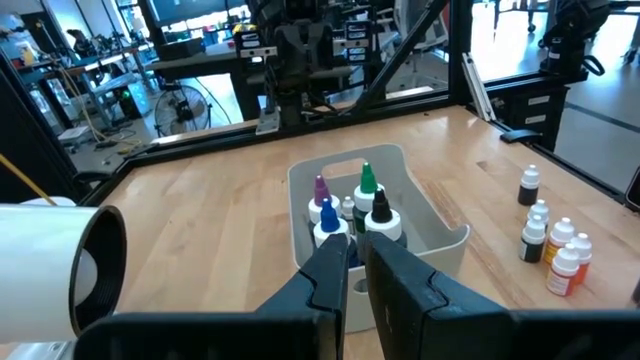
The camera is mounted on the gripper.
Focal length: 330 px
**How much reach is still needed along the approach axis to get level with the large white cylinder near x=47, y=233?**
10.7 cm.

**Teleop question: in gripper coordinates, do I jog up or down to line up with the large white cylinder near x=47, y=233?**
Down.

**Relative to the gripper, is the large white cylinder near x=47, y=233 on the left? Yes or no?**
Yes.

